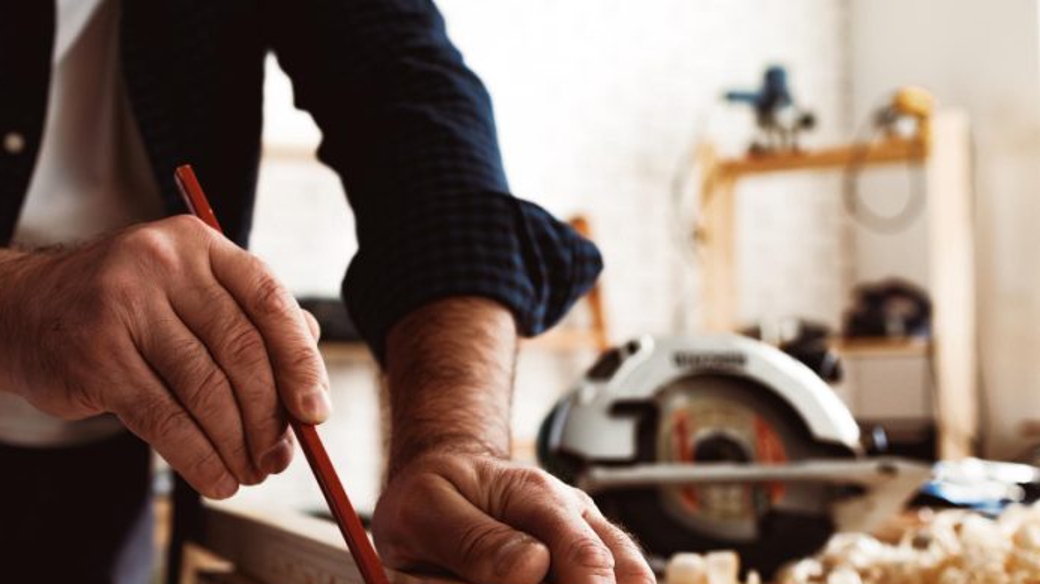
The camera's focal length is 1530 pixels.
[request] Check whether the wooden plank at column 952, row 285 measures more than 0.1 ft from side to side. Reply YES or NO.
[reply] YES
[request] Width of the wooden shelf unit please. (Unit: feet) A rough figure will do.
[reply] 2 ft
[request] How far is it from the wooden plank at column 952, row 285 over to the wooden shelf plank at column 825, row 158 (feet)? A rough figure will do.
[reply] 1 ft
